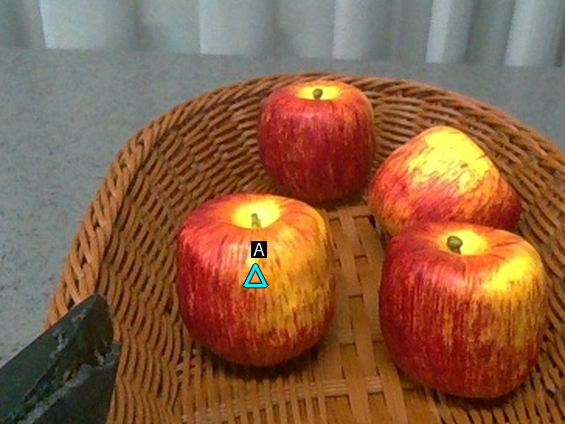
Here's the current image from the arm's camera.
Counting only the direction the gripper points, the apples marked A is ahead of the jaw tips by 4 inches.
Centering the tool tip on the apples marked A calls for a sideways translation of 1 inch left.
